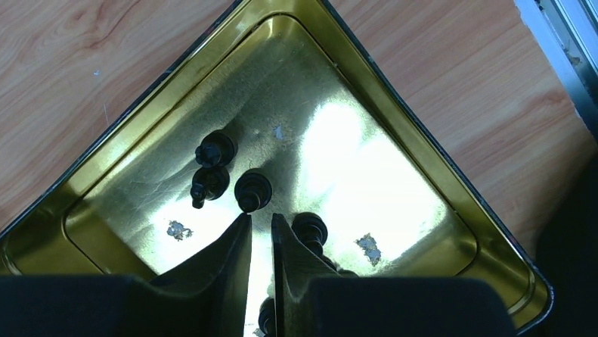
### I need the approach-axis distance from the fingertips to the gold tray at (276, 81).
The gold tray at (276, 81): 61 millimeters.

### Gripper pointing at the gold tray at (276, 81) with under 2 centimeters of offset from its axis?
nope

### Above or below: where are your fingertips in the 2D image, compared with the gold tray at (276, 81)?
In the 2D image, the fingertips are below the gold tray at (276, 81).

